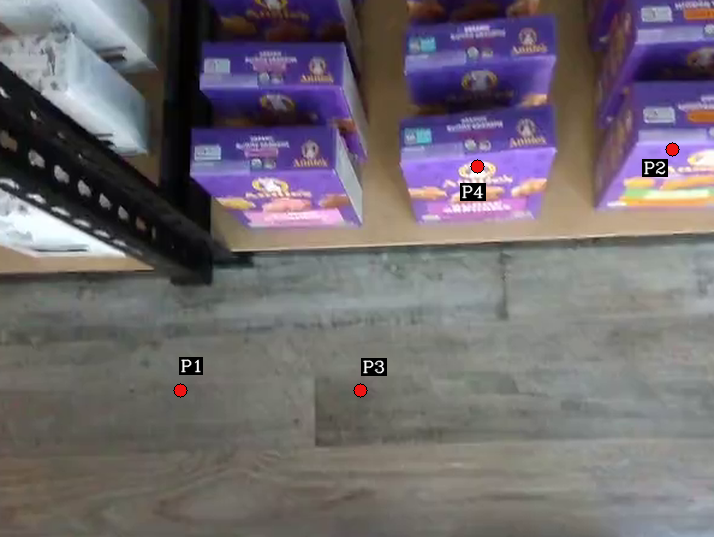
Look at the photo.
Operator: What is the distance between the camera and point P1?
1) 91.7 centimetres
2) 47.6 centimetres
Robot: 1)
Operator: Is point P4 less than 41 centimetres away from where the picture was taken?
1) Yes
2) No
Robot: 2)
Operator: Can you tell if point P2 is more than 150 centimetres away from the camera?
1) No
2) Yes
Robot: 1)
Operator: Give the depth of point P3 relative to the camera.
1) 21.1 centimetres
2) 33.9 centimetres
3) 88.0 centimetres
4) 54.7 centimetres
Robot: 3)
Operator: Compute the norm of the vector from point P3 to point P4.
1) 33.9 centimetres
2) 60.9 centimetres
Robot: 1)
